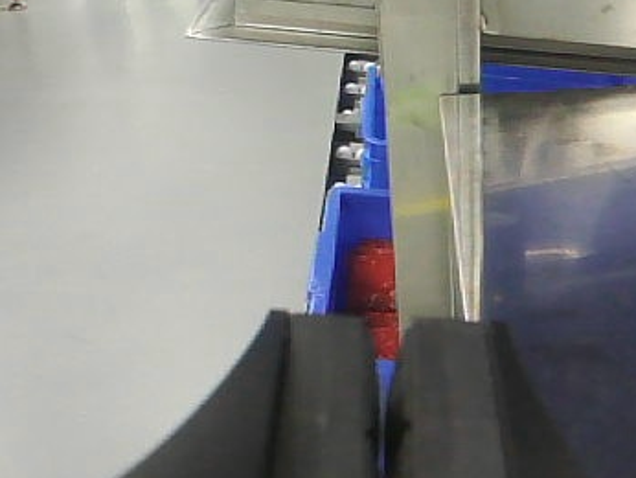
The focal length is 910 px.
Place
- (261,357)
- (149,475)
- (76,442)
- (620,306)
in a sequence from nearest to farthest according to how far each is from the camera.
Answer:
(149,475) < (261,357) < (620,306) < (76,442)

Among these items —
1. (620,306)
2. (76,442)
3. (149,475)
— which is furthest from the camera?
(76,442)

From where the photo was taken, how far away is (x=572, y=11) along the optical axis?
55.9cm

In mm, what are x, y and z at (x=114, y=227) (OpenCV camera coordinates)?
(-467, -29, 2121)

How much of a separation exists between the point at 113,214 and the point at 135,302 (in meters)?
0.43

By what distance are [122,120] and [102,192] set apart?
49.3cm

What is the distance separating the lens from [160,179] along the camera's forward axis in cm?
245.3

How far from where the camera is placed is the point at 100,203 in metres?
2.22

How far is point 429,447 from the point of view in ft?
0.30

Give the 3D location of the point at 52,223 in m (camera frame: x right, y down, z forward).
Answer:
(-0.603, -0.038, 2.103)

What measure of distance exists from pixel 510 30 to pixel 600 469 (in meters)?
0.34

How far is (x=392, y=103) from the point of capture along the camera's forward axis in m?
0.56

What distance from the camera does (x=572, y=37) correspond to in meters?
0.57

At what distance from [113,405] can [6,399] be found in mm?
169

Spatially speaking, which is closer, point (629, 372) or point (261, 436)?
point (261, 436)

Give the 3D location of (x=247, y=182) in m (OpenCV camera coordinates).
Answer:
(-0.197, -0.157, 2.536)

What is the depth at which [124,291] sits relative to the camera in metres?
1.84

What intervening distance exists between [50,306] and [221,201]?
0.69 metres

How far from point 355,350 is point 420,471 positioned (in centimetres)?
2.3

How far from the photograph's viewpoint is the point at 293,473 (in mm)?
89

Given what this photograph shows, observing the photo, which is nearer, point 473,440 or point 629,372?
point 473,440

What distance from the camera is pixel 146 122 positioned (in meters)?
2.80
